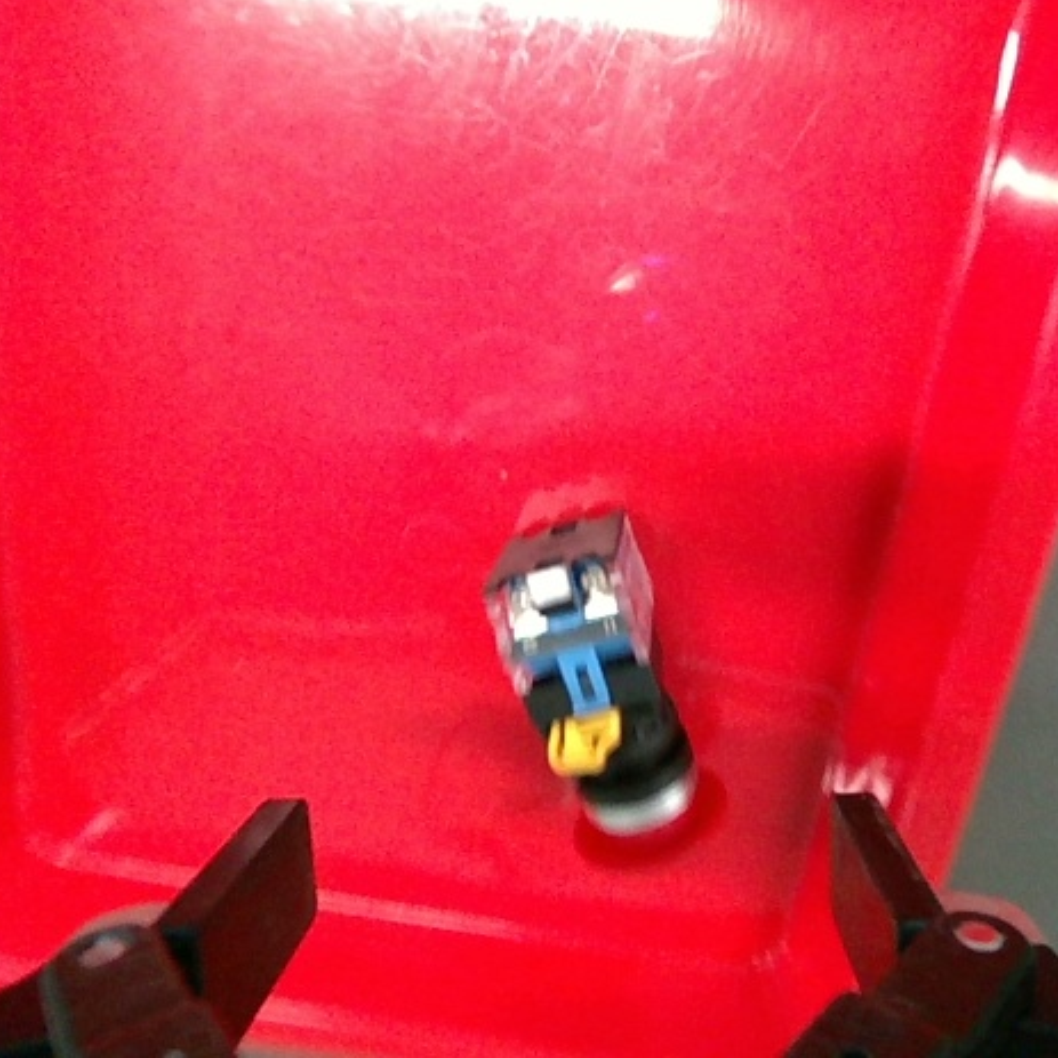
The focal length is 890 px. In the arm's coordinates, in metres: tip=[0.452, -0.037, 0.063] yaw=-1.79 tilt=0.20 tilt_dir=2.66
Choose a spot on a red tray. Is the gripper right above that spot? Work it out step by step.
Red tray: pixel (350, 371)
Going straight down, the gripper lands at: (587, 781)
Error right in the image ≈ -0.055 m
Error up in the image ≈ 0.083 m
Image right, in the arm's axes = (cos(yaw), sin(yaw)) = (cos(-1.79), sin(-1.79)) = (-0.217, -0.976)
Image up, in the arm's axes = (-sin(yaw), cos(yaw)) = (0.976, -0.217)
Move = error right · image right + error up · image up = -0.055 · (-0.217, -0.976) + 0.083 · (0.976, -0.217) = (0.093, 0.036) m
Goal = tip + move = (0.452, -0.037) + (0.093, 0.036) = (0.545, -0.001) m
Distance to move = √(0.093² + 0.036²) = 0.100 m
Lined up (within 0.02 m)? 0.100 ≥ 0.02, so no
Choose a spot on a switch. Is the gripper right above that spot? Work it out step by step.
Switch: pixel (579, 645)
Going straight down, the gripper lands at: (587, 781)
Error right in the image ≈ -0.001 m
Error up in the image ≈ 0.029 m
Image right, in the arm's axes = (cos(yaw), sin(yaw)) = (cos(-1.79), sin(-1.79)) = (-0.217, -0.976)
Image up, in the arm's axes = (-sin(yaw), cos(yaw)) = (0.976, -0.217)
Move = error right · image right + error up · image up = -0.001 · (-0.217, -0.976) + 0.029 · (0.976, -0.217) = (0.029, -0.005) m
Goal = tip + move = (0.452, -0.037) + (0.029, -0.005) = (0.481, -0.042) m
Distance to move = √(0.029² + (-0.005)²) = 0.029 m
Lined up (within 0.02 m)? 0.029 ≥ 0.02, so no
